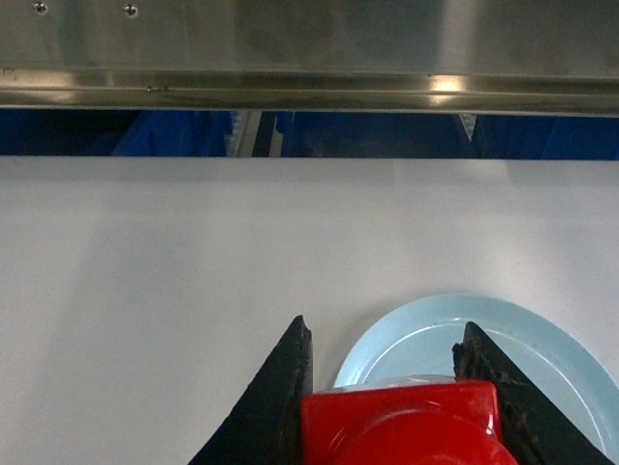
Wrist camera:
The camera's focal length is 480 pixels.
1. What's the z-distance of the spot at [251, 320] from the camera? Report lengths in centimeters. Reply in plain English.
The estimated depth of the spot at [251, 320] from the camera is 34.4cm.
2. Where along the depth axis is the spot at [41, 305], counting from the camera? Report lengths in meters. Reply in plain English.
From the lens, the spot at [41, 305] is about 0.356m away.
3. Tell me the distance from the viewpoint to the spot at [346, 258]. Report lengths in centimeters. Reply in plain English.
The distance between the lens and the spot at [346, 258] is 37.9cm.
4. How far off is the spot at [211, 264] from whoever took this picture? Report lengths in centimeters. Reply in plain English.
Looking through the camera, the spot at [211, 264] is about 37.7cm away.
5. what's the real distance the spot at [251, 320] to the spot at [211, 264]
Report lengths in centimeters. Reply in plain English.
A straight line from the spot at [251, 320] to the spot at [211, 264] would be 6.1cm long.
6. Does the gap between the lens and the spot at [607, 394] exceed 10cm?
yes
